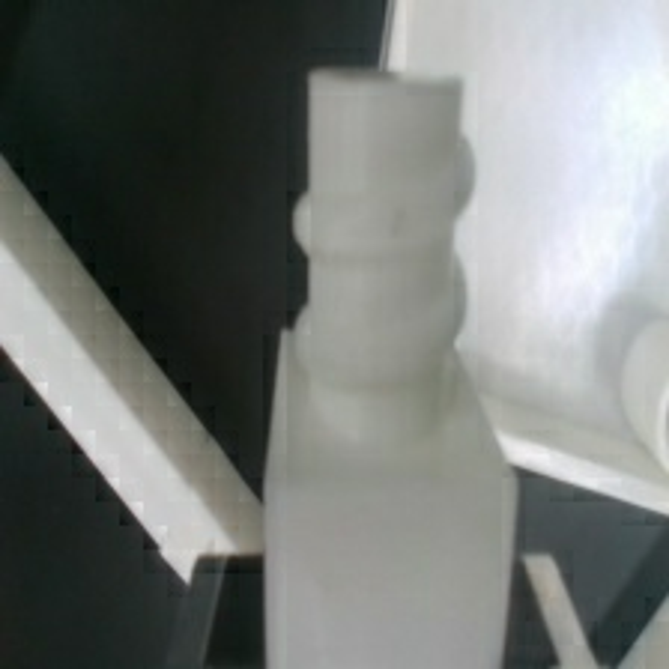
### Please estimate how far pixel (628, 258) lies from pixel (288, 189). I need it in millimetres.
147 mm

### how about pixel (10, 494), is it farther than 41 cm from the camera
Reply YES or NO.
NO

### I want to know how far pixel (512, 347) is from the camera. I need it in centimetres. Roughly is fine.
21 cm

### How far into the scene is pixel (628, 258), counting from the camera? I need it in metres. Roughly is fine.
0.20 m

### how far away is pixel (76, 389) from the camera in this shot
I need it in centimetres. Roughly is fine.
18 cm

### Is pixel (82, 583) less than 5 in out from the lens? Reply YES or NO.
NO

